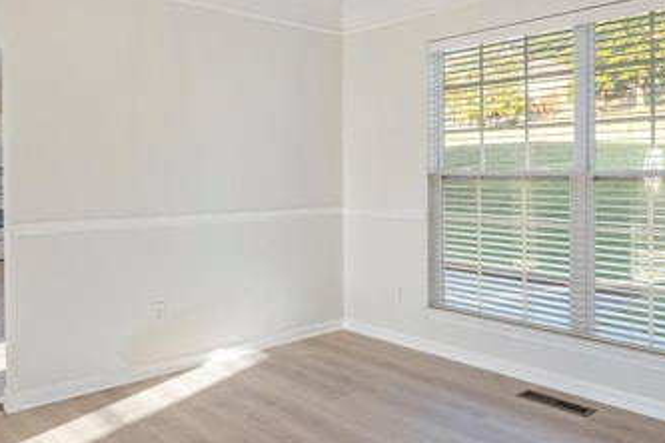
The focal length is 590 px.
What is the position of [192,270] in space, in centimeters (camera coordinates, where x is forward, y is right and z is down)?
(381, -94, 32)

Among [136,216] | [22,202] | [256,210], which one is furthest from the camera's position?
[256,210]

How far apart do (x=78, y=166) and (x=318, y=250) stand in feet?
6.91

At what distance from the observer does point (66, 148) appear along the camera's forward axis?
3055mm

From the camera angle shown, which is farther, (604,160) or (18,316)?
(604,160)

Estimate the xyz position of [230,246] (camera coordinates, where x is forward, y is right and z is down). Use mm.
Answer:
(4047, -723, 171)

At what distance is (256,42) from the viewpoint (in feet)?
13.4

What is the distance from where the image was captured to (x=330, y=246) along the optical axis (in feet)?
15.7

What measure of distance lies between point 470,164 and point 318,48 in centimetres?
143

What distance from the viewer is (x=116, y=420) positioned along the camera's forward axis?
2.97 m

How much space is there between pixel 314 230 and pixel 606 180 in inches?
76.4

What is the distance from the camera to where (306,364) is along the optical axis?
4.02 metres

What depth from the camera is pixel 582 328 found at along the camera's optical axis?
3819 mm

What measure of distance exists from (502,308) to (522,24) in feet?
5.89

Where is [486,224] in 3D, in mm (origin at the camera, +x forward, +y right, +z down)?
(4194, 970, 2)

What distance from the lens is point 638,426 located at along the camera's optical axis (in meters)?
3.42

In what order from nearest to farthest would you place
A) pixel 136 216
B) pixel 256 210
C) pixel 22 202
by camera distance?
1. pixel 22 202
2. pixel 136 216
3. pixel 256 210

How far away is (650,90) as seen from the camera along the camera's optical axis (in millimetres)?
3480

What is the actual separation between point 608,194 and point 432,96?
1244mm

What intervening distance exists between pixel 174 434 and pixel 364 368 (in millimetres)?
1490

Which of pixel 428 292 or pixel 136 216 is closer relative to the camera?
pixel 136 216

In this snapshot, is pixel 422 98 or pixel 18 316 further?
pixel 422 98

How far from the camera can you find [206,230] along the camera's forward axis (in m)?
3.87
